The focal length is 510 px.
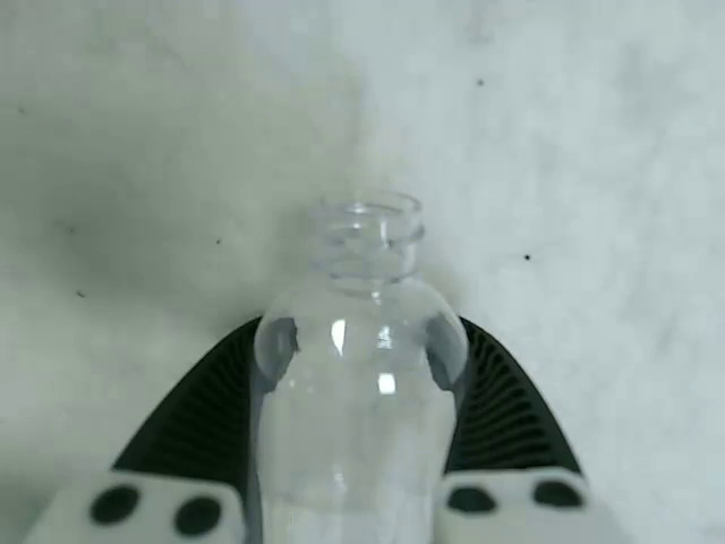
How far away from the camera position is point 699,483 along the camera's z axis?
147 millimetres

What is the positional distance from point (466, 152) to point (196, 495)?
8.3 cm

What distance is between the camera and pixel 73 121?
0.110 meters

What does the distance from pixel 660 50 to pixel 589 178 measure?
0.088 ft

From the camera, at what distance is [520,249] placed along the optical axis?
0.391 feet

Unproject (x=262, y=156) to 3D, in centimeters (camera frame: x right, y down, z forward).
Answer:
(-2.4, -2.5, 11.2)

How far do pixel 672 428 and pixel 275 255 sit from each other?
0.376 ft

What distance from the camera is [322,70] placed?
0.105 metres

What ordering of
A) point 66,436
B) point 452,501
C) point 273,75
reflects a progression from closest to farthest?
point 452,501 < point 273,75 < point 66,436

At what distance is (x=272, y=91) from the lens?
0.107 meters

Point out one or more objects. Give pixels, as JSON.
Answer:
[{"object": "uncapped bottle", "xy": [364, 385]}]

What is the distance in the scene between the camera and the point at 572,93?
0.103m

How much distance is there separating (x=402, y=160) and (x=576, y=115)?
36 millimetres

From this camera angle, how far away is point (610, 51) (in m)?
0.100

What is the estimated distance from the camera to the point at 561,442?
0.090 metres

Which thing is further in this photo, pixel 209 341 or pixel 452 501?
pixel 209 341

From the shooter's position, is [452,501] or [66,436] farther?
[66,436]

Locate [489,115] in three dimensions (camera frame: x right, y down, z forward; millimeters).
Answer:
(24, -33, 107)
